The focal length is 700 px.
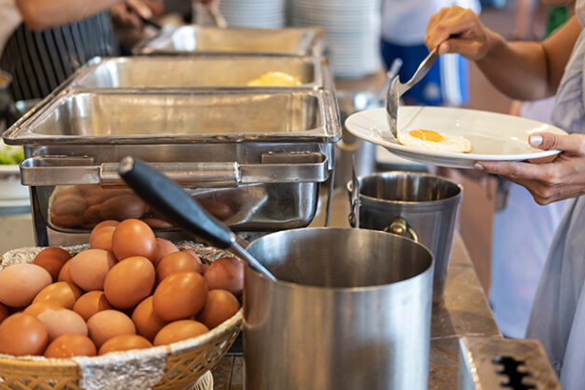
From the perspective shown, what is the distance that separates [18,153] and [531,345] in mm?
1228

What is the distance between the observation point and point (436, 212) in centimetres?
101

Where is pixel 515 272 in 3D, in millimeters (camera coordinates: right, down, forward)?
(663, 229, 2072)

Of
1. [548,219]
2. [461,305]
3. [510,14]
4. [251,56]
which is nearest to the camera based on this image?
[461,305]

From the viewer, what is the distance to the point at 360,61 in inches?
101

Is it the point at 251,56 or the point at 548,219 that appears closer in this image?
the point at 251,56

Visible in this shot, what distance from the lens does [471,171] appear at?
2734mm

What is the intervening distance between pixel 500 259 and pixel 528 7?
5.70m

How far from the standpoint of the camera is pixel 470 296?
1.10 metres

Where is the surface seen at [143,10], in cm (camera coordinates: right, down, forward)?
(-49, -60, 226)

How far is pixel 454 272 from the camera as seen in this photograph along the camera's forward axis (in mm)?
1200

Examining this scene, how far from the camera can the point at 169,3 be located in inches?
124

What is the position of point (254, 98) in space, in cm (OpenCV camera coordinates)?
(-7, -17, 120)

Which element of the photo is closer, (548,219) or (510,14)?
(548,219)

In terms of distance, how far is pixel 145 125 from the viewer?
1.19 meters

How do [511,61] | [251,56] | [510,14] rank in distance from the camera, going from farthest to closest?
1. [510,14]
2. [251,56]
3. [511,61]

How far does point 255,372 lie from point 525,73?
971 mm

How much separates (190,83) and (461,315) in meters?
0.84

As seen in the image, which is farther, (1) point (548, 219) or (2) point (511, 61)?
(1) point (548, 219)

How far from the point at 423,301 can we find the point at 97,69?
3.27 feet

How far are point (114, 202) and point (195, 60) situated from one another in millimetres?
751

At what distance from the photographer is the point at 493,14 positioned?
7920 millimetres

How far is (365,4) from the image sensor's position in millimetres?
2547
